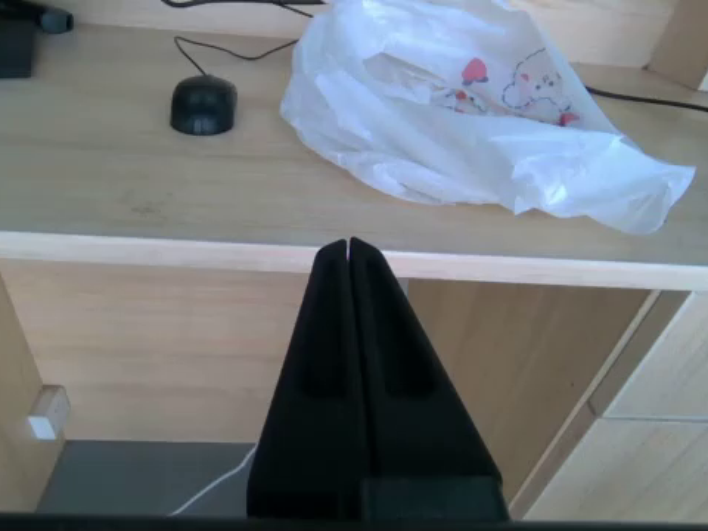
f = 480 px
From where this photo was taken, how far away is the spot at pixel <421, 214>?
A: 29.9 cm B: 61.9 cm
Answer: A
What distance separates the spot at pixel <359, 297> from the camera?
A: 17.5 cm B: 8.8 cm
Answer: B
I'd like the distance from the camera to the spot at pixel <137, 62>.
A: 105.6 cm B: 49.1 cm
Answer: B
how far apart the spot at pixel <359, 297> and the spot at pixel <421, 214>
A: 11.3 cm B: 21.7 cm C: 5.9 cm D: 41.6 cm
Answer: B
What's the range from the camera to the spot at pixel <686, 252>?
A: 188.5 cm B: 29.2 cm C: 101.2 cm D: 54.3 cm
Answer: B
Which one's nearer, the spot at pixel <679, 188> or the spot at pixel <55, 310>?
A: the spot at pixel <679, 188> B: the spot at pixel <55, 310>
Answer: A
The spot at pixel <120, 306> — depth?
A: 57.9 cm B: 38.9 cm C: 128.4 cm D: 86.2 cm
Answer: D
